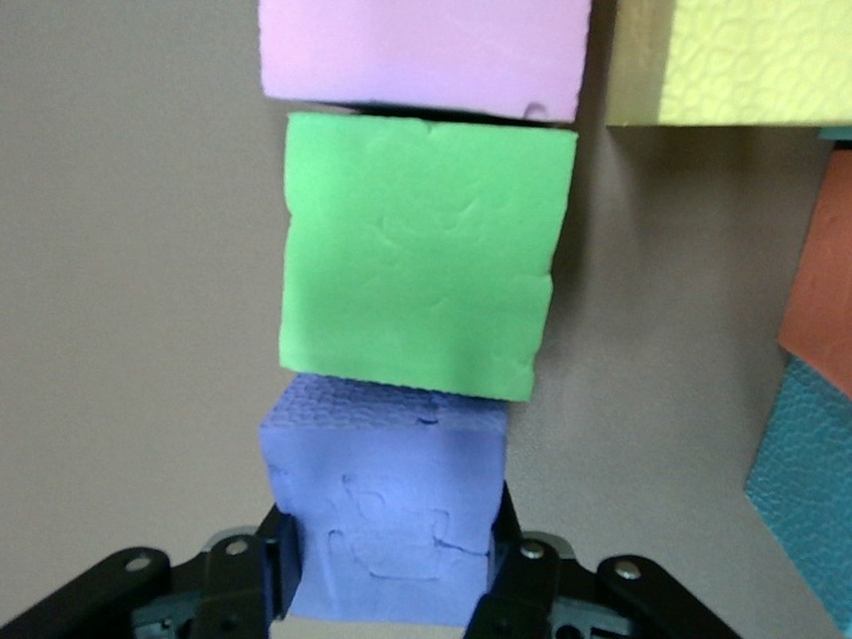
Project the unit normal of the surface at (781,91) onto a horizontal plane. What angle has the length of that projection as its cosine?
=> Around 89 deg
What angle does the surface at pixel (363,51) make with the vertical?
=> Around 85 deg
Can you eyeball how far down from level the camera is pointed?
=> Around 68 deg
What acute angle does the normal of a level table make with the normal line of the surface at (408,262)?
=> Around 3 deg
